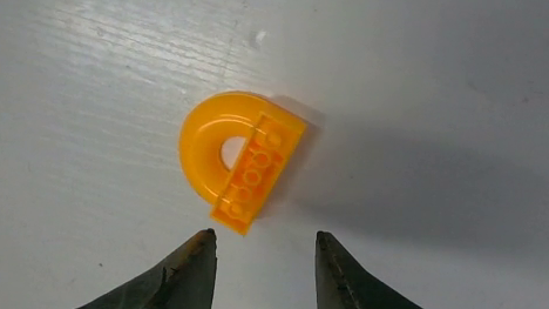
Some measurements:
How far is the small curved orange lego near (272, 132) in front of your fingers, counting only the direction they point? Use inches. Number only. 1.3
